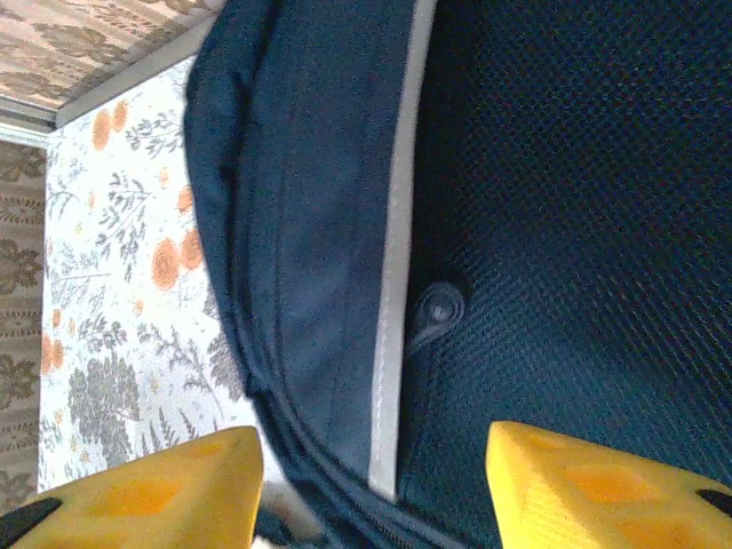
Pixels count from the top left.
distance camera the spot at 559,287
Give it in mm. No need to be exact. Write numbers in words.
One hundred twelve millimetres.

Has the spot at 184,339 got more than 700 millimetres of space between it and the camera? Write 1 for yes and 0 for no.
0

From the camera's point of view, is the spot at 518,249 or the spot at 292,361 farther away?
The spot at 292,361.

